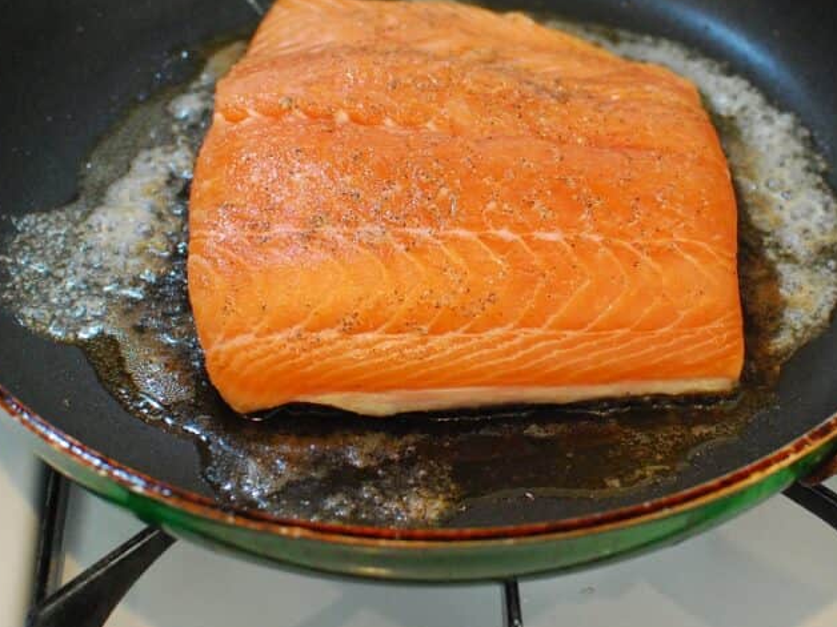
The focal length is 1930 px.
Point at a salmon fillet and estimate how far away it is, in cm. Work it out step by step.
Location: (457, 217)
Edges: (191, 188), (732, 249)
Apparent size = sqrt((732 - 191)^2 + (249 - 188)^2) = 544 px
Real size ≈ 15.7 cm
Depth = focal length * real size / apparent size = 1930 * 15.7 / 544 = 55.7 cm
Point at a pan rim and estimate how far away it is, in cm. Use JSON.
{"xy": [449, 534], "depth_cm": 46.2}
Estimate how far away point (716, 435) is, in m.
0.546
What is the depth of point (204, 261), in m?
0.548
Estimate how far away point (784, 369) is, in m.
0.564
